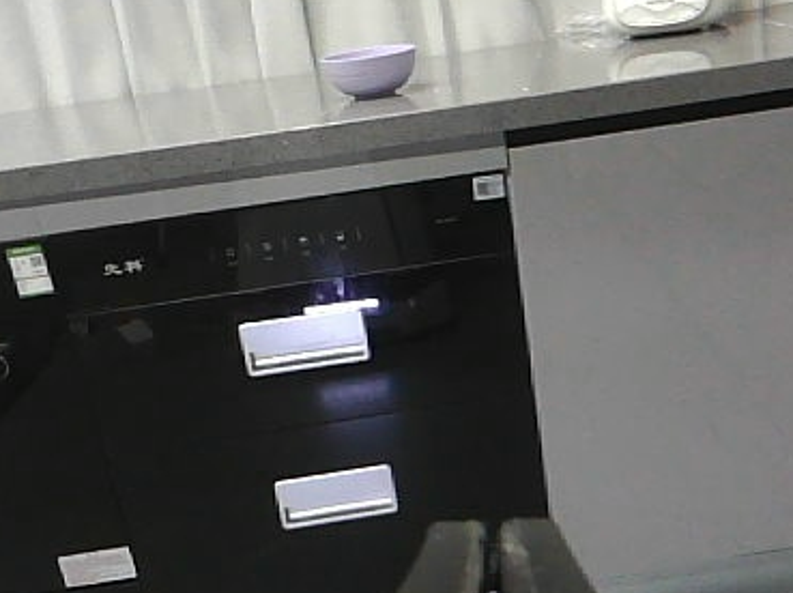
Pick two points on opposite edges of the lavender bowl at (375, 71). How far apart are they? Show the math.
Actual size ≈ 11.9 cm
Endpoints: (327, 78), (414, 66)
Apparent size = √((414 − 327)² + (78 − 66)²) = 88 px
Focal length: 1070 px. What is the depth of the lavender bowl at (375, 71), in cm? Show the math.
Depth = focal length × actual size / apparent size = 1070 × 11.9 / 88 = 144.7 cm
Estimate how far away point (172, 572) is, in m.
1.537
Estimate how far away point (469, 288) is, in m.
1.414
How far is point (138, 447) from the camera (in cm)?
146.1
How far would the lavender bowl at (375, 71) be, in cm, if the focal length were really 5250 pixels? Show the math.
Depth = focal length × actual size / apparent size = 5250 × 11.9 / 88 = 709.9 cm
